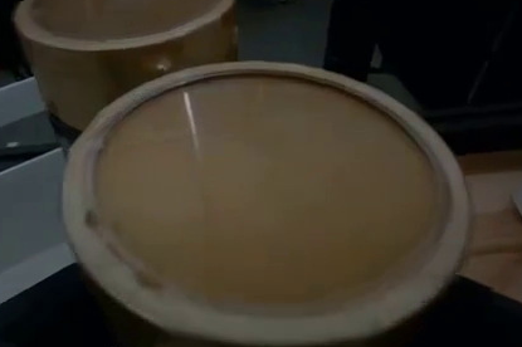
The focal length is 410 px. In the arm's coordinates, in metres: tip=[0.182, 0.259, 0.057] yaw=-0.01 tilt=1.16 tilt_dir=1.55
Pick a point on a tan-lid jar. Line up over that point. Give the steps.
Tan-lid jar: pixel (267, 214)
Spot straight below the gripper: (244, 261)
Offset right in the image ≈ 0.001 m
Offset up in the image ≈ -0.013 m (measured in the arm's xy plane; from this camera angle, the point appears above the landing spot)
Image right, in the arm's axes = (cos(yaw), sin(yaw)) = (cos(-0.01), sin(-0.01)) = (1.000, -0.010)
Image up, in the arm's axes = (-sin(yaw), cos(yaw)) = (0.010, 1.000)
Move = offset right * image right + offset up * image up = 0.001 * (1.000, -0.010) + (-0.013) * (0.010, 1.000) = (0.001, -0.013) m
New position = tip + move = (0.182, 0.259) + (0.001, -0.013) = (0.183, 0.246) m
Distance to move = sqrt(0.001^2 + (-0.013)^2) = 0.013 m
Lined up already (within 0.02 m)? 0.013 < 0.02, so yes
